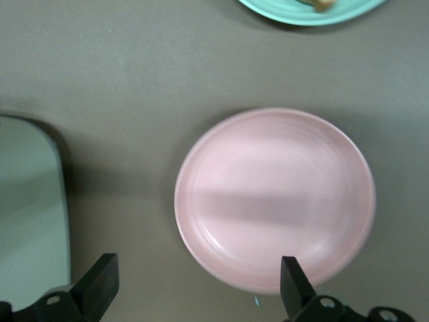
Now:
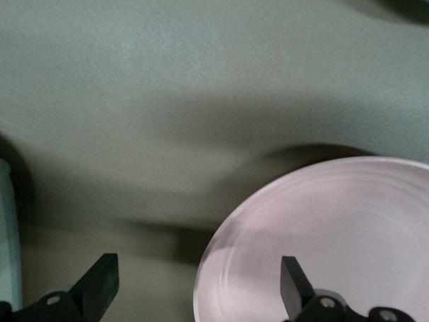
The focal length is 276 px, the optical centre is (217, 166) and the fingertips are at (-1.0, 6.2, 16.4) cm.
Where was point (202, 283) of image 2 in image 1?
[181, 222]
